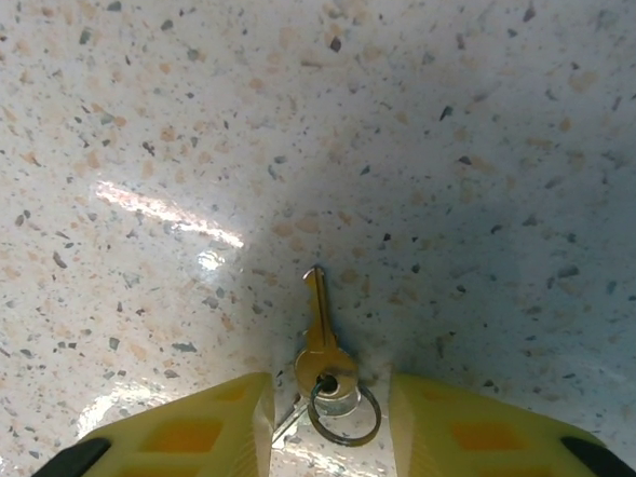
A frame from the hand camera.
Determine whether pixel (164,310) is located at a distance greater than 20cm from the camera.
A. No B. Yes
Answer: A
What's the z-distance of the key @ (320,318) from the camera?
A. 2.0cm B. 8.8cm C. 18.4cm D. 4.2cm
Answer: B
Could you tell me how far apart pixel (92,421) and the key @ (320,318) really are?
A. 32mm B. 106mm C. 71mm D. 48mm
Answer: C
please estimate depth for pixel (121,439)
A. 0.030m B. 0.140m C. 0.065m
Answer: C
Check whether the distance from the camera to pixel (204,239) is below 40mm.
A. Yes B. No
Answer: B
